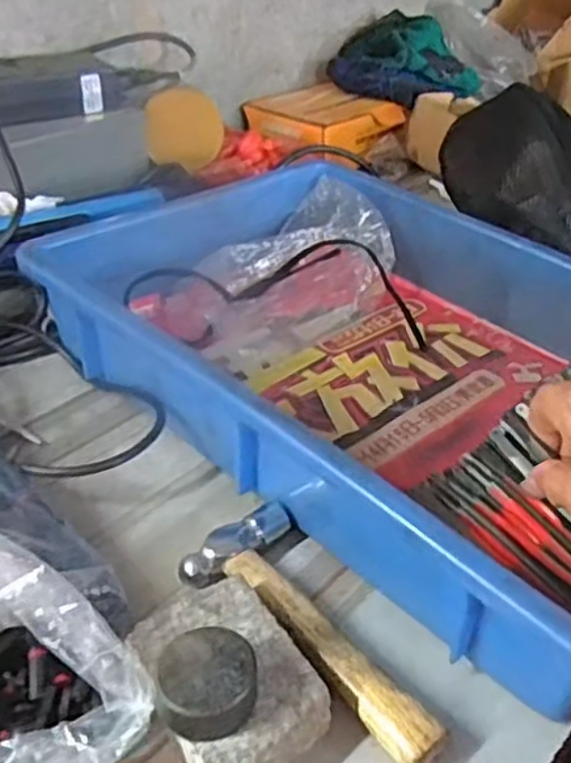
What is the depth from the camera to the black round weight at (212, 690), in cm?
30.0
